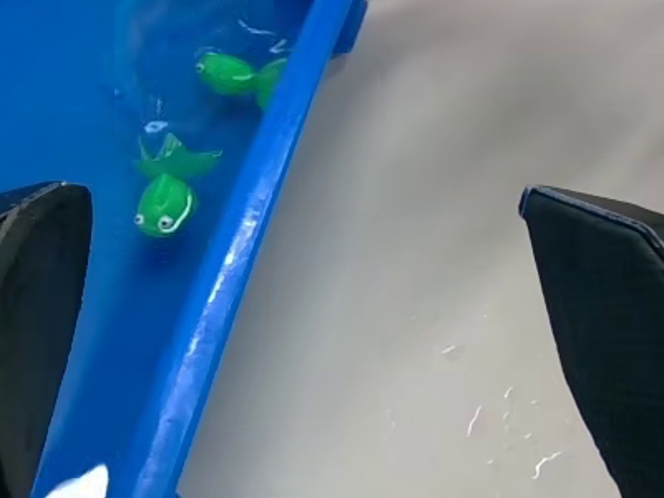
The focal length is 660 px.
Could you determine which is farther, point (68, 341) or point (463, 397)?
point (463, 397)

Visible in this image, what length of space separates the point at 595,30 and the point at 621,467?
0.301m

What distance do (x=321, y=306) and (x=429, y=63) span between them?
0.449 ft

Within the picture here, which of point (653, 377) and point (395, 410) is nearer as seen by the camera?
point (653, 377)

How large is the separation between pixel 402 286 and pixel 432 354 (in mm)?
26

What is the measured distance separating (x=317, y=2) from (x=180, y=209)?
73 millimetres

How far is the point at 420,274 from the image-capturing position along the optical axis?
240 mm

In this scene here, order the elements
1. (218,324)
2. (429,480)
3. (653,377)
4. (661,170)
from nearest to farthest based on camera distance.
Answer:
(653,377) < (218,324) < (429,480) < (661,170)

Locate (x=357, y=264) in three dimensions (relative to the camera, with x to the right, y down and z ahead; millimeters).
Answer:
(9, 6, 234)

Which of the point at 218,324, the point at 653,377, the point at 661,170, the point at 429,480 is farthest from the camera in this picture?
the point at 661,170

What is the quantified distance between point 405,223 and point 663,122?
0.140 m

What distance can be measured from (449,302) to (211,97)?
113 mm

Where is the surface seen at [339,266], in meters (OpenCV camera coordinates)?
(0.002, 0.006, 0.232)

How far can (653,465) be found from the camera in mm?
74

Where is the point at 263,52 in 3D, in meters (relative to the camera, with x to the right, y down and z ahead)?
(-0.027, -0.077, 0.254)

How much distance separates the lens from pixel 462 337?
23.1 cm

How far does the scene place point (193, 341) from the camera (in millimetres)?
121

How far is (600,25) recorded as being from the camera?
33.5 cm

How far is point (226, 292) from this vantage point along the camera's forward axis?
128 mm

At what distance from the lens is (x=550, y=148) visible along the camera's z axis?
11.22 inches

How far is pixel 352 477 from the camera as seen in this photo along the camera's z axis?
20.0 cm

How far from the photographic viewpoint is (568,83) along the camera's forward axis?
1.008 ft
